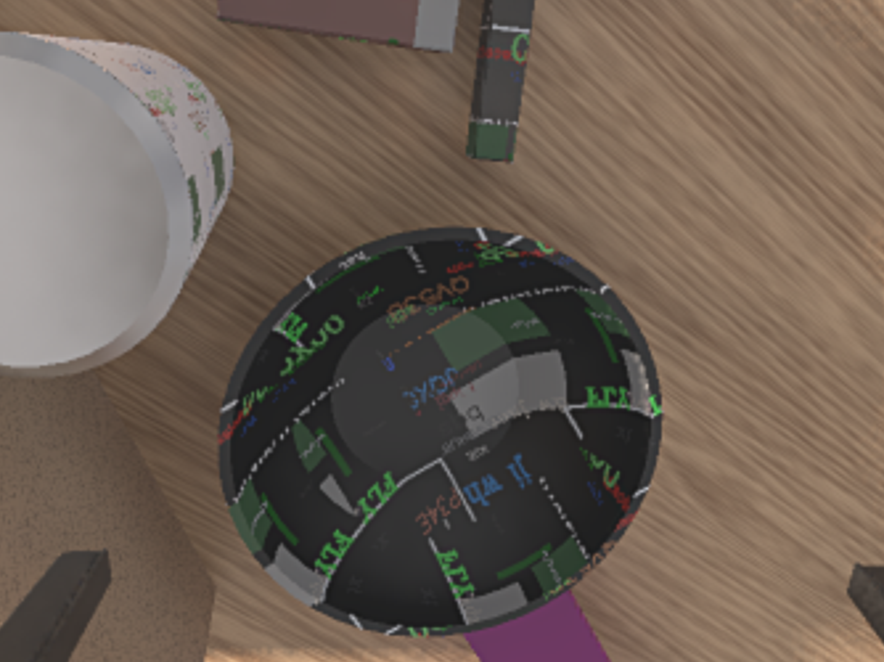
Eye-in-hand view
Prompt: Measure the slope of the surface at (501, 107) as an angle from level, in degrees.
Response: 0

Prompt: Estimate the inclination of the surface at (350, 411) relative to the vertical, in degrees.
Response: 90

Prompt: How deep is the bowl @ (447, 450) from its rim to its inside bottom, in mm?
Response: 46

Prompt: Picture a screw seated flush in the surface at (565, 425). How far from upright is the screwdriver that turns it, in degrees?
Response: 47

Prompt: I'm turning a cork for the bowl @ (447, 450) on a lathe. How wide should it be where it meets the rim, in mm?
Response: 134

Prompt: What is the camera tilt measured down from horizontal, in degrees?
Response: 70

